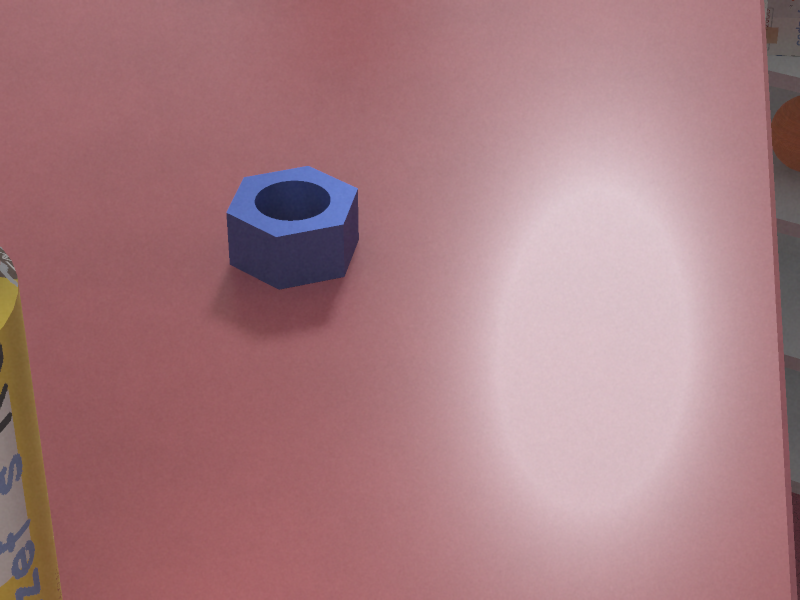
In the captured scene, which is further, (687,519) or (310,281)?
(310,281)

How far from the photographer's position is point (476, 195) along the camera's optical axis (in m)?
0.676

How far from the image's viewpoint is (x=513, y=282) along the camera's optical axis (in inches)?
24.88

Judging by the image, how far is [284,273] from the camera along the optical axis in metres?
0.626

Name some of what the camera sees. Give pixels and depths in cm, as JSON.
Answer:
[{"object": "nut", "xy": [293, 227], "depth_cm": 62.2}]

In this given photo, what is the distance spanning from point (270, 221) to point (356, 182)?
6.6 cm

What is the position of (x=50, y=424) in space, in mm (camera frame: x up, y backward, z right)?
(-36, -572, -102)

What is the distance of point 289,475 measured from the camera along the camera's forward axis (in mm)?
553

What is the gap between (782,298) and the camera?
1.926 meters

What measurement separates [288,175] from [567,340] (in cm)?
11.2

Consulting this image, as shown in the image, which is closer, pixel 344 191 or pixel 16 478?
pixel 16 478

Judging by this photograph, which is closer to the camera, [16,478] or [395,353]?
[16,478]

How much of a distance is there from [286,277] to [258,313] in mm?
17

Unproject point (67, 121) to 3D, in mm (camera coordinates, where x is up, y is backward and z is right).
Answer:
(65, -719, -122)

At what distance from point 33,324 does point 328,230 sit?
0.097 meters

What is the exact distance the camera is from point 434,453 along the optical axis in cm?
56.1

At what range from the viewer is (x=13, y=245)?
0.651 metres

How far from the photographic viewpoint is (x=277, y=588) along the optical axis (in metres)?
0.515
